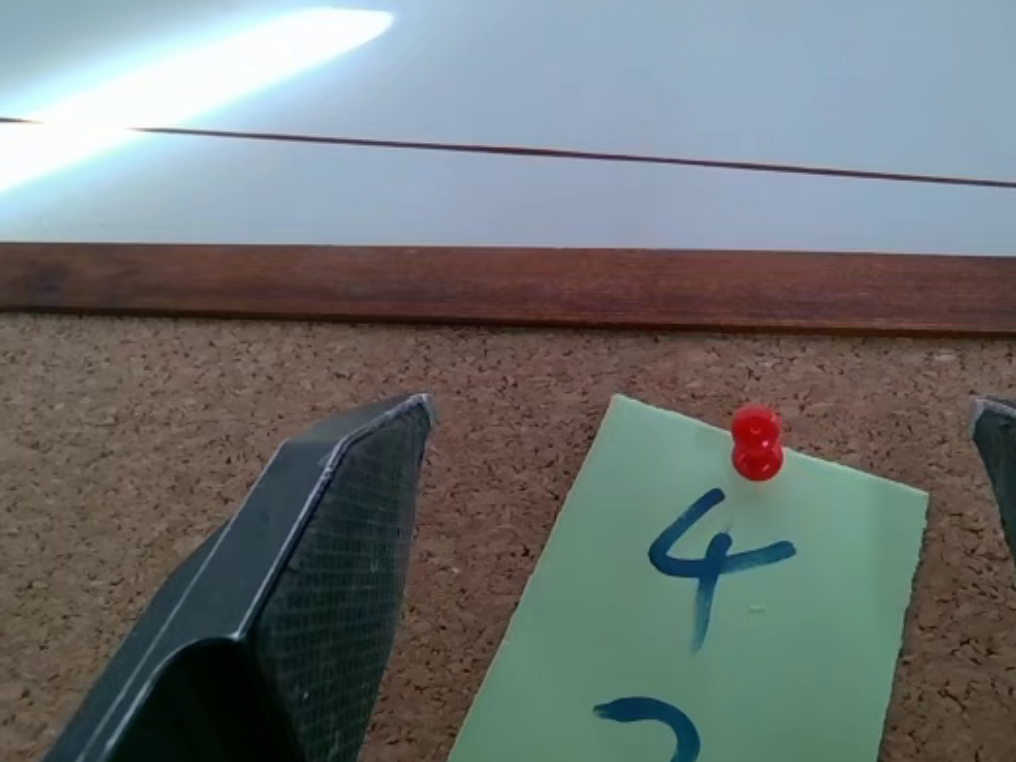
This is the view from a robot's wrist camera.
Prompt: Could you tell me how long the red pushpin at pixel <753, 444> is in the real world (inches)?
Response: 0.5 inches

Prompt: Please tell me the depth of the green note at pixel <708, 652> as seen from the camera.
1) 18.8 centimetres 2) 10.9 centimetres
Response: 2)

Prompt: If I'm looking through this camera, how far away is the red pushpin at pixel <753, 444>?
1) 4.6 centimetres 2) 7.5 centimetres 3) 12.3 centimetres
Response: 3)

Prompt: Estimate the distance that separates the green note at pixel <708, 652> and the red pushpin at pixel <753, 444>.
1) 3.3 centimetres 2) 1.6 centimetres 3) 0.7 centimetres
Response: 1)

